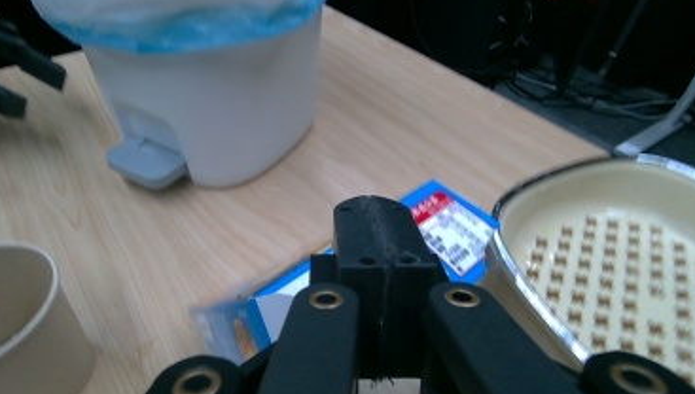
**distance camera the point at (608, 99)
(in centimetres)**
Somewhere near 184.4 cm.

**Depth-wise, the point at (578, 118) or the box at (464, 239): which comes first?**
The box at (464, 239) is closer to the camera.

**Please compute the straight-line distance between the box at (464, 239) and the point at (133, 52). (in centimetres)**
About 27.5 cm.

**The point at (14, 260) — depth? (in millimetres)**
About 212 mm from the camera.

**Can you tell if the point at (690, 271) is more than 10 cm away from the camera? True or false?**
true

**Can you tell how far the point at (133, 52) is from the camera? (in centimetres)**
Maybe 26.1 cm.

